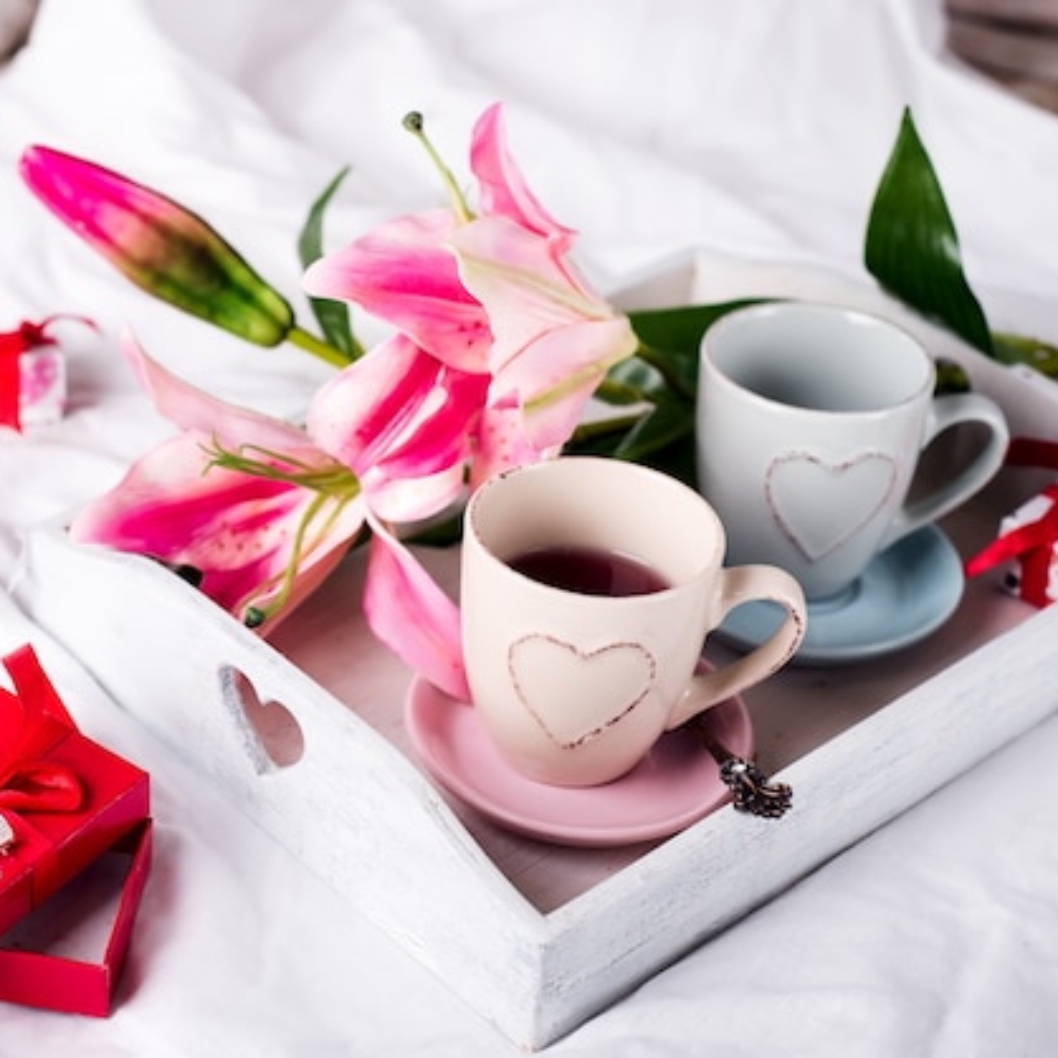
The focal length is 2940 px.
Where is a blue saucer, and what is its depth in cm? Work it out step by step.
Position in the image: (869, 606)
Edge pixels: (740, 649), (963, 573)
Span in pixels = √((963 - 740)² + (649 - 573)²) = 236 px
Real span ≈ 7.9 cm
Distance from the camera = focal length · real span / span in pixels = 2940 · 7.9 / 236 = 98.4 cm
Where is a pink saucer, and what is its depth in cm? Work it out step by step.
Position in the image: (575, 808)
Edge pixels: (421, 758), (727, 793)
Span in pixels = √((727 - 421)² + (793 - 758)²) = 308 px
Real span ≈ 9.5 cm
Distance from the camera = focal length · real span / span in pixels = 2940 · 9.5 / 308 = 90.7 cm
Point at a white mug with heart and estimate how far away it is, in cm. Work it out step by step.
Position in the image: (601, 613)
Edge pixels: (553, 783), (644, 466)
Span in pixels = √((644 - 553)² + (783 - 466)²) = 330 px
Real span ≈ 9.9 cm
Distance from the camera = focal length · real span / span in pixels = 2940 · 9.9 / 330 = 88.2 cm
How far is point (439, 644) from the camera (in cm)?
92.5
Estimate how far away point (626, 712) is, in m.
0.873
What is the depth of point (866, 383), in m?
0.986
